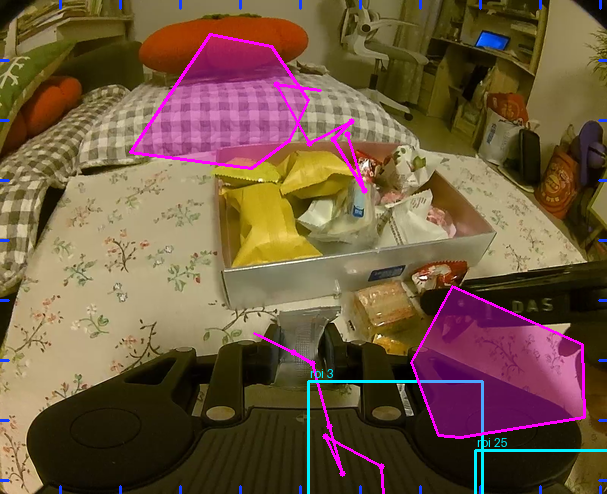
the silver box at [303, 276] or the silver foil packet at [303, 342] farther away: the silver box
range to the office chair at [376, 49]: 51 in
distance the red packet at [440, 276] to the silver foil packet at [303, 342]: 5 in
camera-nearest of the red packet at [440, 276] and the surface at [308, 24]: the red packet at [440, 276]
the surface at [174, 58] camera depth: 15 in
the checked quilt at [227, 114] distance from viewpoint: 15 in
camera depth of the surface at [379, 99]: 66 in
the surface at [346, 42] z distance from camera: 52 in
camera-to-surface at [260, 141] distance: 16 in
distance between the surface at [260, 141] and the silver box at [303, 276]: 12 in
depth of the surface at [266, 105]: 16 in
